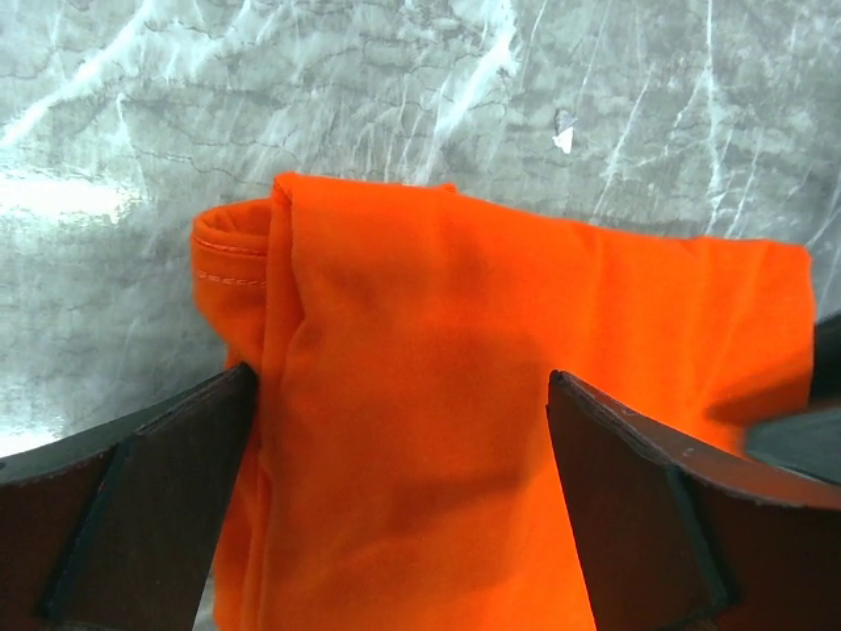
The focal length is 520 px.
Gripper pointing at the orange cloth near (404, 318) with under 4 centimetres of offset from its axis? Yes.
